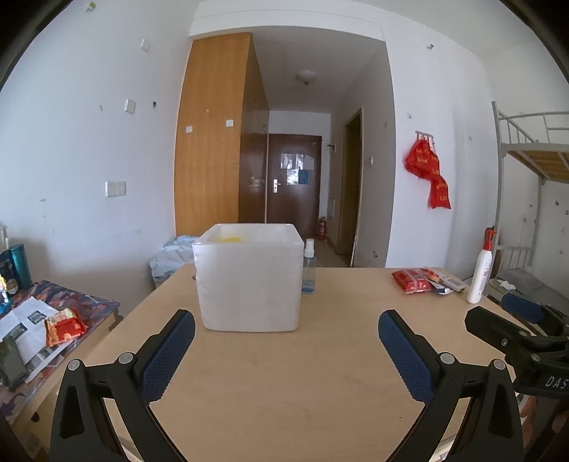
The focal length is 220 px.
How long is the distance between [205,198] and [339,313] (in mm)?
1569

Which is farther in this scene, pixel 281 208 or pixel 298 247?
pixel 281 208

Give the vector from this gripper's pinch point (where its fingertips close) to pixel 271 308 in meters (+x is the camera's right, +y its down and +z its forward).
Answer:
(-0.022, 0.064, 0.214)

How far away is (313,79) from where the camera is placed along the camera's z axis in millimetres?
2299

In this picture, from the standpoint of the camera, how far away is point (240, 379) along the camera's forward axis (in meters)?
0.25

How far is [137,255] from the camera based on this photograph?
46.58 inches

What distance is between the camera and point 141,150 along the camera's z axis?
109.6 centimetres

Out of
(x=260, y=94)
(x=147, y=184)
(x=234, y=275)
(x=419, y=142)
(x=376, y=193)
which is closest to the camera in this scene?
(x=234, y=275)

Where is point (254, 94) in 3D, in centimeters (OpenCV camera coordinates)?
(-33.1, -161.9, 189.4)

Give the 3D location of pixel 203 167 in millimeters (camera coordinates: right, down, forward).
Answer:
(-664, -649, 1609)

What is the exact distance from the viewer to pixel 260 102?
2365mm

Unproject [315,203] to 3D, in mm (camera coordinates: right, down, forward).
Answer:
(580, -841, 4117)

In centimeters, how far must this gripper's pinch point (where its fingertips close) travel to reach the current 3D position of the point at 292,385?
18.6

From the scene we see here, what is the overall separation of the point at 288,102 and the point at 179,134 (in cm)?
248.4

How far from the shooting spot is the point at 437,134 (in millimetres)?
1406

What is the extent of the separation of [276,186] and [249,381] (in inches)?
157.57

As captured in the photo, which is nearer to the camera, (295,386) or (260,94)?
(295,386)

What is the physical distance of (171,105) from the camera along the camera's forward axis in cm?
133.2

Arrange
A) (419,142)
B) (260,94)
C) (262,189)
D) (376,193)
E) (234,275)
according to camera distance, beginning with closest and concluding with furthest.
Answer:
(234,275)
(419,142)
(376,193)
(260,94)
(262,189)

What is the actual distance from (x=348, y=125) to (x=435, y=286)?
2.84 m

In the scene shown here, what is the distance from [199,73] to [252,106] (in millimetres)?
678

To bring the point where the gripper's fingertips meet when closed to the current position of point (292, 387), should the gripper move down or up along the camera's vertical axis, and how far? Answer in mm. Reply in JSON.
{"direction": "down", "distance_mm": 148}

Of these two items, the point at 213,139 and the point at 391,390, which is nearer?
the point at 391,390

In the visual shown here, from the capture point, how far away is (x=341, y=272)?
64.3cm

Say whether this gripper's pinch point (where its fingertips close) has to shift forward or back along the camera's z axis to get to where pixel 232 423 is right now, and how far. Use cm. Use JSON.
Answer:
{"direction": "forward", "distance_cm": 4.9}

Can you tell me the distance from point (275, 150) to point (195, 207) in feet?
8.78

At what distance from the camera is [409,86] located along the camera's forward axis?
1.29 meters
